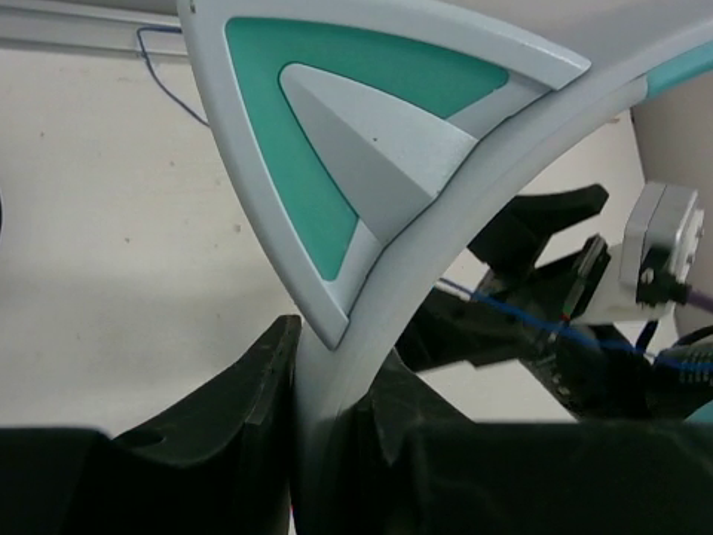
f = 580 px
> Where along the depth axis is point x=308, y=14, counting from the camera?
around 0.074 m
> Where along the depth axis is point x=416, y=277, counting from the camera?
around 0.085 m
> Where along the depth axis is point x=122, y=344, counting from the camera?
around 0.475 m
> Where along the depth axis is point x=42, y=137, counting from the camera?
around 0.470 m
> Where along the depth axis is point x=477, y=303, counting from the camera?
around 0.319 m
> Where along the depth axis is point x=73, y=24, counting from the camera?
around 0.511 m
